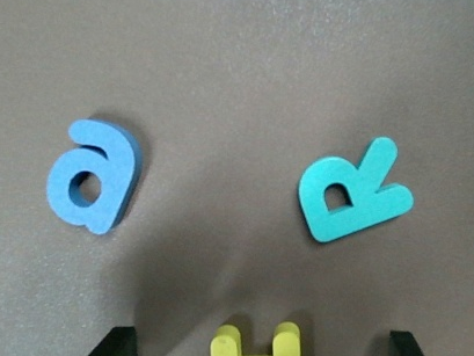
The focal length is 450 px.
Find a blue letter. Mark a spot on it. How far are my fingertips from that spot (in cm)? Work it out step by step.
Where the fingertips would meet: pixel (262, 354), depth ≈ 16.4 cm
Blue letter: pixel (108, 153), depth ≈ 13.6 cm
Ahead = object depth − fingertip depth = 13.6 − 16.4 = -2.8 cm
Right of the fingertips ≈ -4.5 cm
Down from the fingertips ≈ -7.2 cm
Distance = √(ahead² + right² + down²) = √((-2.8)² + (-4.5)² + (-7.2)²) = 8.9 cm
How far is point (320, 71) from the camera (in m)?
0.142
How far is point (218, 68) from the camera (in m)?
0.141
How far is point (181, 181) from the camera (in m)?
0.145
